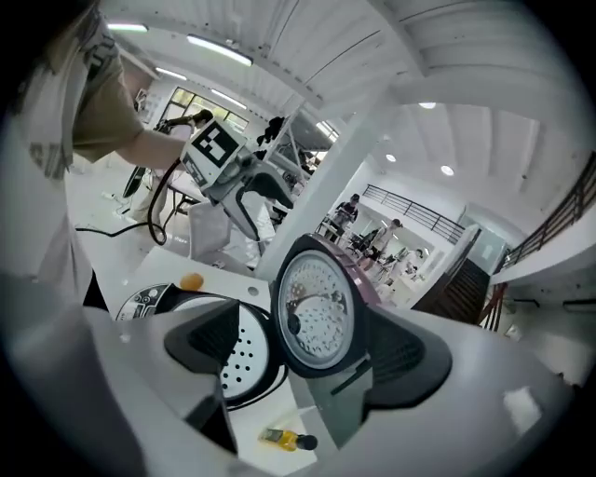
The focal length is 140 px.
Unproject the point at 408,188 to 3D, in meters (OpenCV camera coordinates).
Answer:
(4.755, -2.094, 5.257)

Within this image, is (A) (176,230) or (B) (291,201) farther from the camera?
(A) (176,230)

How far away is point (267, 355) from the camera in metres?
0.25

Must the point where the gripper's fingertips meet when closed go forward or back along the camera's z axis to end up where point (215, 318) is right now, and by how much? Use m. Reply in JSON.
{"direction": "back", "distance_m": 0.051}

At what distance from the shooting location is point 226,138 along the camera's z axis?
0.517 feet

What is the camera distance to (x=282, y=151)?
137.9 cm

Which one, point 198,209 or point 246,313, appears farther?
point 198,209

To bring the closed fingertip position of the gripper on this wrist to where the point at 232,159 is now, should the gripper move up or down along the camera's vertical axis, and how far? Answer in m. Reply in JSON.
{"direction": "up", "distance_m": 0.164}

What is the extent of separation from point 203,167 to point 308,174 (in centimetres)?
129.2

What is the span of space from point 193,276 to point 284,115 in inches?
174.60

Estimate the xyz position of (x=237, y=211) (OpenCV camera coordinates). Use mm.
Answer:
(-102, -38, 206)

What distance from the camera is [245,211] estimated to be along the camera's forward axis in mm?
215

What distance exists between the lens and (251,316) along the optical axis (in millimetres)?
322

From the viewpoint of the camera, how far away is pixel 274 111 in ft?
10.04

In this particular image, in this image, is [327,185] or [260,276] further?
[260,276]

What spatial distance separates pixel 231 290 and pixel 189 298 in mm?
331

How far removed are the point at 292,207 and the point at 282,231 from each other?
1066 millimetres

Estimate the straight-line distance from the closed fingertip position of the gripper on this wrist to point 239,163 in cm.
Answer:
19.9

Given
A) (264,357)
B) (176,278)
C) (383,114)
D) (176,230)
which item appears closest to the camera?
(264,357)

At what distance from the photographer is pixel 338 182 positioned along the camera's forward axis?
1.16 meters

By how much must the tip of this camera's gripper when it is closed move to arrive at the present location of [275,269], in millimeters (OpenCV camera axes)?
(-285, 313, 1321)

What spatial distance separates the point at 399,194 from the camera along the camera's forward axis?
217.75 inches

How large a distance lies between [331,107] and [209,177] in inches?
101.50

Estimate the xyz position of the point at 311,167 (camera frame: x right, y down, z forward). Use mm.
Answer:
(99, -786, 1522)

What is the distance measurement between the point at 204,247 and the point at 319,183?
1.00 meters

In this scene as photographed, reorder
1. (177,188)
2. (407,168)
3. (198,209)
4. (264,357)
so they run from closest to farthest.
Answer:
(264,357)
(198,209)
(177,188)
(407,168)

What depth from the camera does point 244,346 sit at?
276 millimetres
